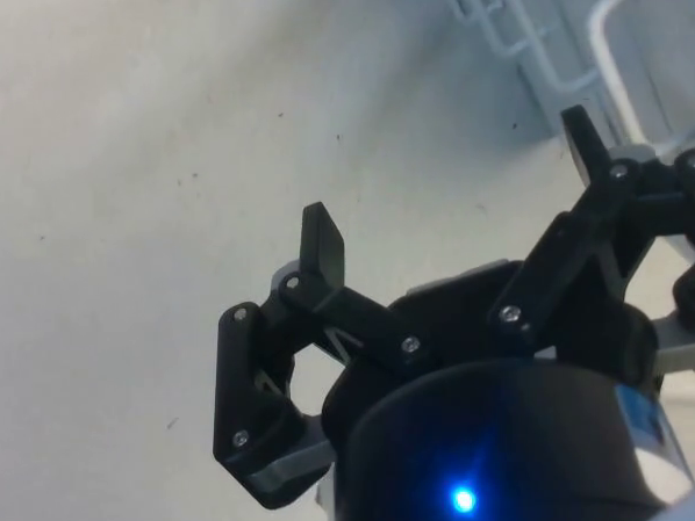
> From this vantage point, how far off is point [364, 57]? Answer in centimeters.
around 52.7 centimeters
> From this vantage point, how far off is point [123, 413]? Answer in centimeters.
around 66.1 centimeters
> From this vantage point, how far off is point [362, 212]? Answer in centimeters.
around 59.0 centimeters
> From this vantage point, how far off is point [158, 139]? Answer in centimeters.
around 53.6 centimeters
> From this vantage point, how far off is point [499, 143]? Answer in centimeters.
around 57.7 centimeters
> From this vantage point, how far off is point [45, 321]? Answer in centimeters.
around 60.0 centimeters
